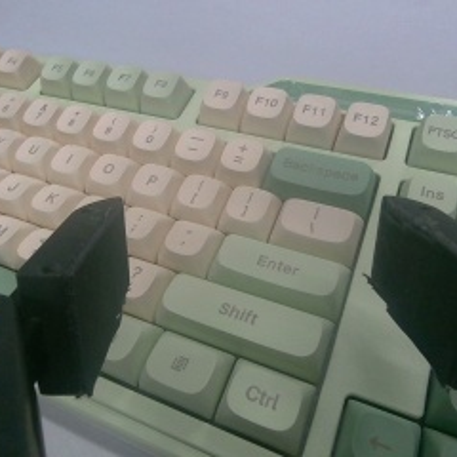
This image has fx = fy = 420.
gripper opening for the Enter key near (280, 273) (cm)	1.6
max dimension of the Enter key near (280, 273) (cm)	3.9
